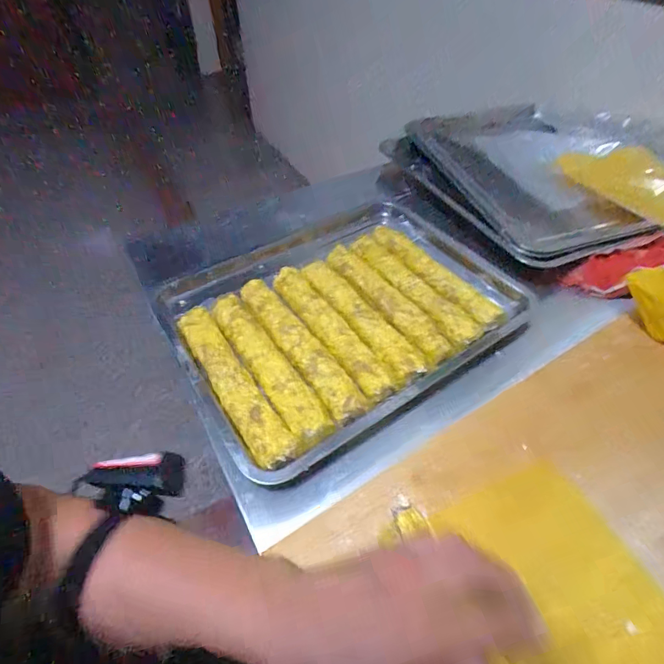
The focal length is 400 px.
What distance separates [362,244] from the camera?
1.923 feet

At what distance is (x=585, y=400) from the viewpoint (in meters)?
0.421

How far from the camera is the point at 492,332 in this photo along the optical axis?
478mm

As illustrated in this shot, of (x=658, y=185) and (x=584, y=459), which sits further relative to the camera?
(x=658, y=185)

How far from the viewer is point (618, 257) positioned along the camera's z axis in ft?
1.811

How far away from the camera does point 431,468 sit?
368 millimetres

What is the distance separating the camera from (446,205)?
0.607 m

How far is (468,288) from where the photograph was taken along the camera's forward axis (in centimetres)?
51.7

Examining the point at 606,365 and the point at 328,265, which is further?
the point at 328,265

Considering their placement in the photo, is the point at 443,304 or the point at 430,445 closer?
the point at 430,445

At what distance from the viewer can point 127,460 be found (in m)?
0.310

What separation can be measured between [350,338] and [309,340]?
4.8 cm

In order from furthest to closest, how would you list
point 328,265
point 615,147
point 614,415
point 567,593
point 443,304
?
1. point 615,147
2. point 328,265
3. point 443,304
4. point 614,415
5. point 567,593

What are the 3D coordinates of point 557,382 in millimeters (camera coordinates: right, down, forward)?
(246, 55, 431)

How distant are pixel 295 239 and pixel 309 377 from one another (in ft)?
0.822

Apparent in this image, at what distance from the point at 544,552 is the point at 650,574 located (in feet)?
0.260

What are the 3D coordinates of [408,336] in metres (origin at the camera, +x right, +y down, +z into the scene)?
(0.091, 0.005, 0.472)

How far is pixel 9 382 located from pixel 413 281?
449 millimetres

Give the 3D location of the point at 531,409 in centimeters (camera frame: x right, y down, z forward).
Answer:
(20.6, 8.0, 40.7)

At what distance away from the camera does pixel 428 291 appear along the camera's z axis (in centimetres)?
51.1

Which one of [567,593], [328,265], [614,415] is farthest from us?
[328,265]

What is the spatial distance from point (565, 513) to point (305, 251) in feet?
1.483
